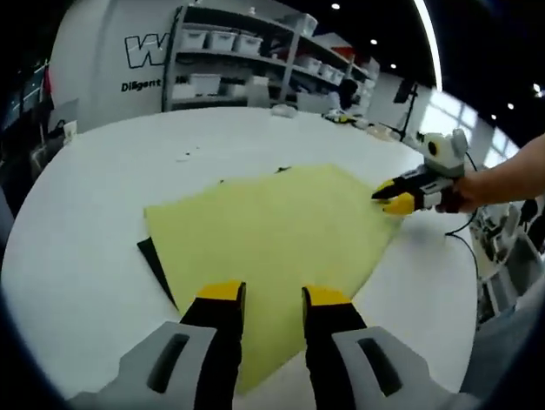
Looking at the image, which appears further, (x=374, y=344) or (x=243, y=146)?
(x=243, y=146)

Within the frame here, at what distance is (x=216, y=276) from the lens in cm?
14.3

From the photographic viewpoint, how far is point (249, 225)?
20.2 centimetres

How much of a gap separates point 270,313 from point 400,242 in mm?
219

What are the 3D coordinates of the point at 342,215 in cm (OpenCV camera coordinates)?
(9.8, 1.5, 24.6)

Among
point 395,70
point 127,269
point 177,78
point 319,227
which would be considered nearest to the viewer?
point 127,269

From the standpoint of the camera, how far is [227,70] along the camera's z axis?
6.756 ft

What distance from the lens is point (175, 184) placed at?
0.809 ft

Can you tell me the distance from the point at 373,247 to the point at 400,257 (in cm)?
4.9

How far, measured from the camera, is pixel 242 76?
225.4 centimetres

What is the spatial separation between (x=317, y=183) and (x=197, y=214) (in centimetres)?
20.1

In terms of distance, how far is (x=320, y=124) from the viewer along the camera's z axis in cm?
88.1

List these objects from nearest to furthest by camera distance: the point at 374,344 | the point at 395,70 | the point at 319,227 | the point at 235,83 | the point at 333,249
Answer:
the point at 374,344 < the point at 333,249 < the point at 319,227 < the point at 235,83 < the point at 395,70

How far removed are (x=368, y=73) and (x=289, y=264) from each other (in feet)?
17.238

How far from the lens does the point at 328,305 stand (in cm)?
8.0

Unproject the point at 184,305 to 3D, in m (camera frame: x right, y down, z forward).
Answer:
(-0.067, 0.076, 0.113)

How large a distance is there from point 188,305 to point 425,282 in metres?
0.273

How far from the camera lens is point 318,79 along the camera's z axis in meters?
2.908

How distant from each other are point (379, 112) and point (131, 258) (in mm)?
5655

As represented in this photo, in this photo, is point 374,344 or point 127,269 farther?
point 127,269

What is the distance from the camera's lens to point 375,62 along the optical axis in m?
3.378

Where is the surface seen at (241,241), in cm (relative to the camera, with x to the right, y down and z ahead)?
(-3.1, 3.7, 18.1)

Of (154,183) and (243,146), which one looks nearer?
(154,183)
